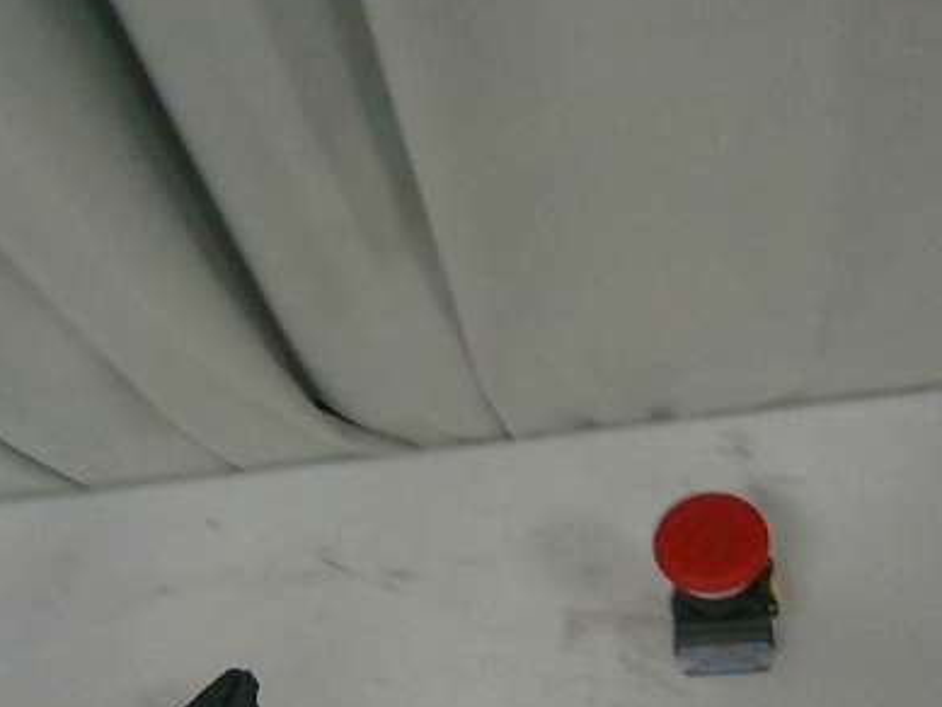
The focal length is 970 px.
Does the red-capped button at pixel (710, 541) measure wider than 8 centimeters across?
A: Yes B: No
B: No
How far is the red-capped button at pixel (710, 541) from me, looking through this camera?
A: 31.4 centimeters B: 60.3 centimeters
A: 31.4 centimeters
